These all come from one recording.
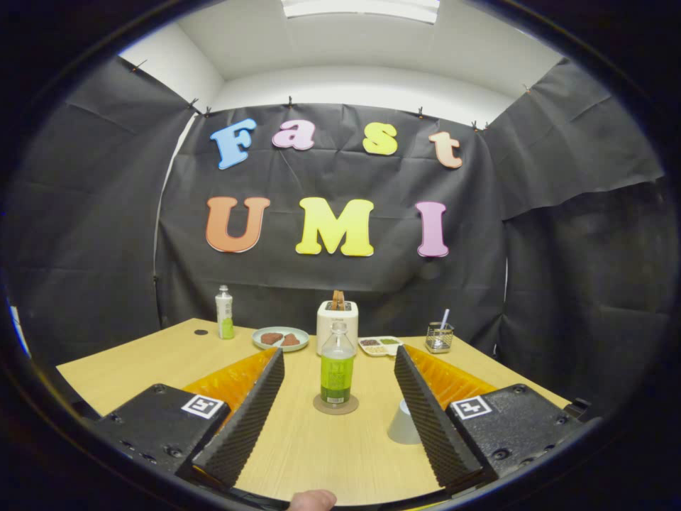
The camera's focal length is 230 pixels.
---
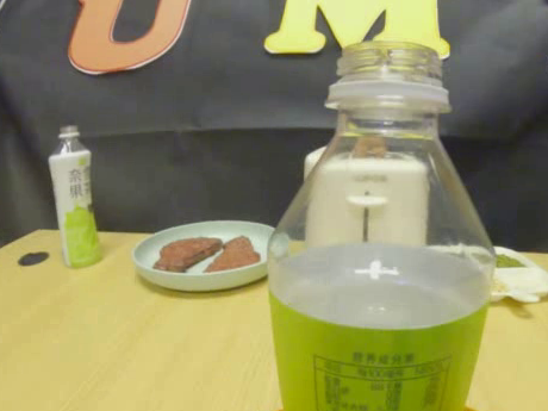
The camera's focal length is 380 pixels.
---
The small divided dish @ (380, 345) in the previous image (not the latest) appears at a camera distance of 69 cm.
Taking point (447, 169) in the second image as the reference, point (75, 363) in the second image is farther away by 17 cm.
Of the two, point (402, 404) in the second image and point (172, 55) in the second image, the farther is point (172, 55) in the second image.
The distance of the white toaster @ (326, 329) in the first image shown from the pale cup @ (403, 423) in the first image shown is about 41 cm.
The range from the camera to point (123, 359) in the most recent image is 28 cm.
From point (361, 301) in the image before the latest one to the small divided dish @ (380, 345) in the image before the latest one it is 27 cm.
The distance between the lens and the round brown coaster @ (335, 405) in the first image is 34 cm.
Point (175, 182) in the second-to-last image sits 85 cm from the camera.
